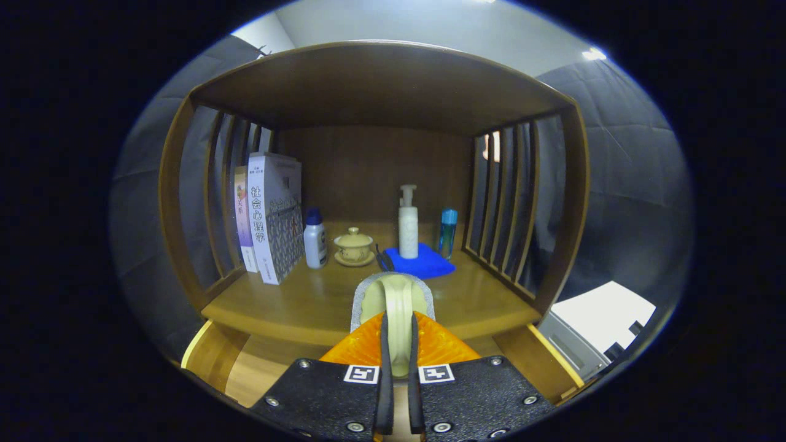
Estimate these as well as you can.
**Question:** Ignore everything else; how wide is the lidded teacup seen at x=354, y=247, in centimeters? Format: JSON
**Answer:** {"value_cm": 7.5}

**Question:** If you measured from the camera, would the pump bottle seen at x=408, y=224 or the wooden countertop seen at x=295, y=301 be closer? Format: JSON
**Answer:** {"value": "wooden countertop"}

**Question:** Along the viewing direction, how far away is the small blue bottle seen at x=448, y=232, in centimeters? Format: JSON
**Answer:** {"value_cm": 43.3}

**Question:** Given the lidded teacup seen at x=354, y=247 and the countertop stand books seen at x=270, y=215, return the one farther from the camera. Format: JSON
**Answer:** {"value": "lidded teacup"}

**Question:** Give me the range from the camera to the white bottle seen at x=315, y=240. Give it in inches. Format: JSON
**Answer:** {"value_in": 14.2}

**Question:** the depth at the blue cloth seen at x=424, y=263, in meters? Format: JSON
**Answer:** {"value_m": 0.399}

